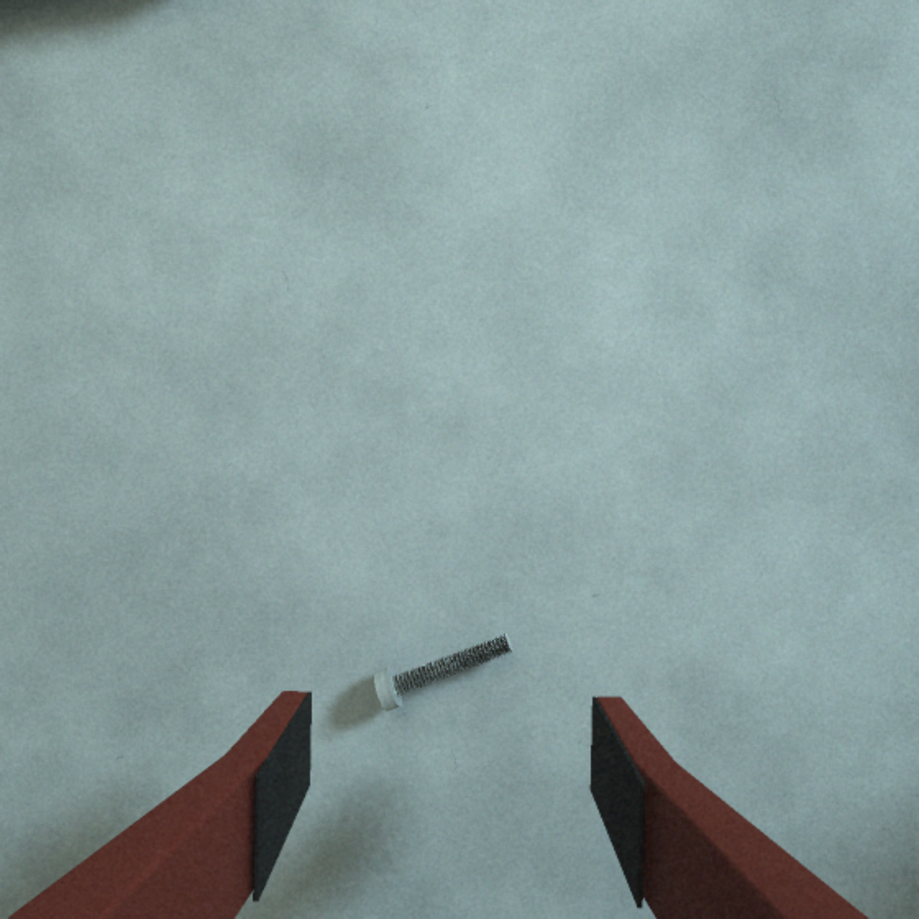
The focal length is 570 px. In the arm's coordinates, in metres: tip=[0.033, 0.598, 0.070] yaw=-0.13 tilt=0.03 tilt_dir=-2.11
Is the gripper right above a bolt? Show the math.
Bolt: at (434, 672)
Where the gripper would land: (454, 672)
Gap right in the image ≈ -0.006 m
Gap up in the image ≈ 0.003 m
Image right, in the arm's axes = (cos(yaw), sin(yaw)) = (cos(-0.13), sin(-0.13)) = (0.992, -0.130)
Image up, in the arm's axes = (-sin(yaw), cos(yaw)) = (0.130, 0.992)
Move = gap right * image right + gap up * image up = -0.006 * (0.992, -0.130) + 0.003 * (0.130, 0.992) = (-0.006, 0.004) m
Goal = tip + move = (0.033, 0.598) + (-0.006, 0.004) = (0.027, 0.602) m
Length of the move = sqrt((-0.006)^2 + 0.004^2) = 0.007 m
Lined up (within 0.02 m)? 0.007 < 0.02, so yes
